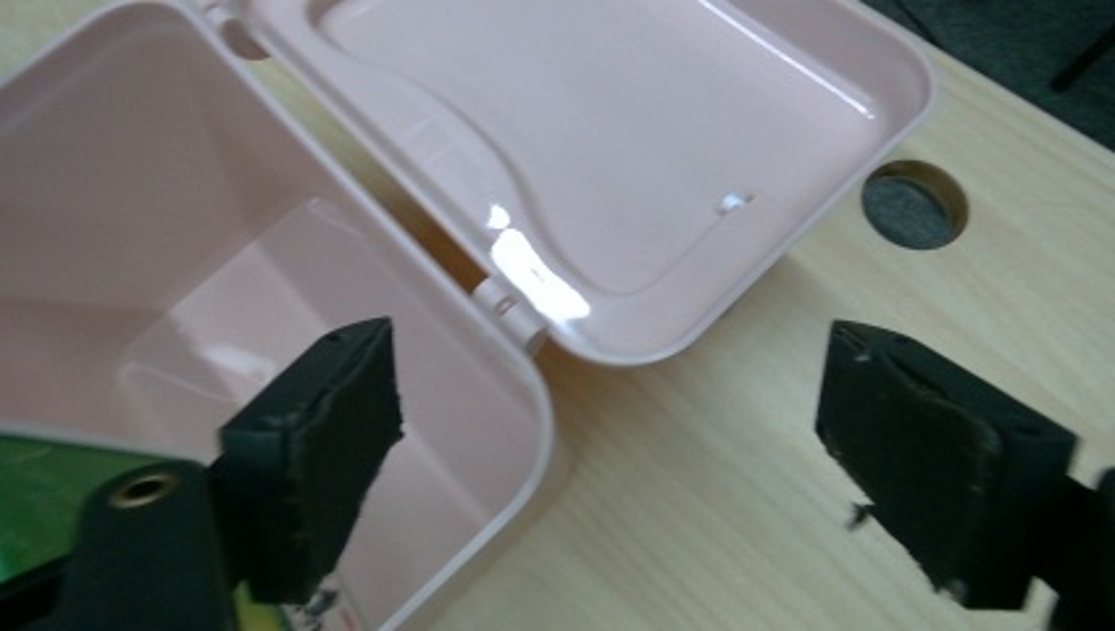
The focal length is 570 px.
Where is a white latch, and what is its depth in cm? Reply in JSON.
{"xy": [516, 316], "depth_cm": 13.9}
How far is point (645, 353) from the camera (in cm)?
14.7
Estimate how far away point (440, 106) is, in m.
0.197
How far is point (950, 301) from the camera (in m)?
0.262
